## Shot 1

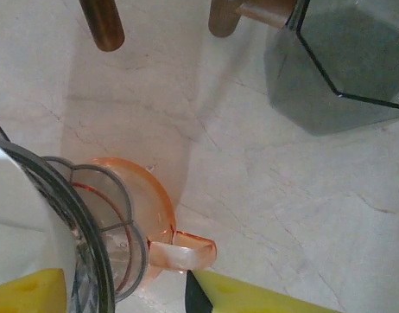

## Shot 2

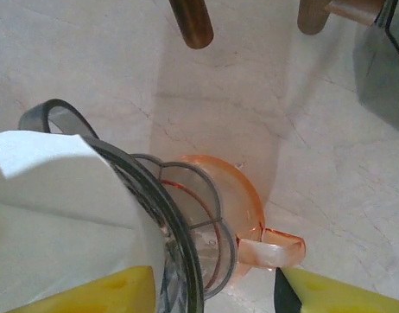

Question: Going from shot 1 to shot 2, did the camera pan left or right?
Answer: Left.

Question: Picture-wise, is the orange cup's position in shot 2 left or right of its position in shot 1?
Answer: Right.

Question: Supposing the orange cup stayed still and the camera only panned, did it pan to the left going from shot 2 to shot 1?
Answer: No.

